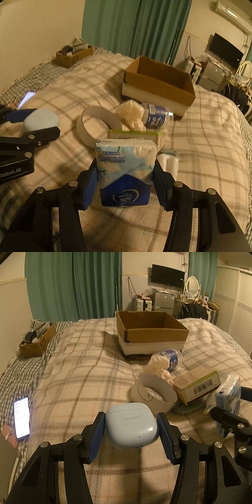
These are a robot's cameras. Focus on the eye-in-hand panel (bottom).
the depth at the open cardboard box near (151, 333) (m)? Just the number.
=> 0.314
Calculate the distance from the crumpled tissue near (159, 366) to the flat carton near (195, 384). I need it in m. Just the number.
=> 0.123
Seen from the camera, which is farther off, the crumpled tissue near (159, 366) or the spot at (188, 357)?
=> spot at (188, 357)
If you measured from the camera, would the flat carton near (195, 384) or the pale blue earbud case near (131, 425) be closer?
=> pale blue earbud case
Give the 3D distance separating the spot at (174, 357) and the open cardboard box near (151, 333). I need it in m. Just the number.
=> 0.094
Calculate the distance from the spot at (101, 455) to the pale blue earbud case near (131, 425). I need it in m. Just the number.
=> 0.056
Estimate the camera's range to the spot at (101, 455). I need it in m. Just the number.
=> 0.107
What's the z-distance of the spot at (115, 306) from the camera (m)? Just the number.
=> 2.143
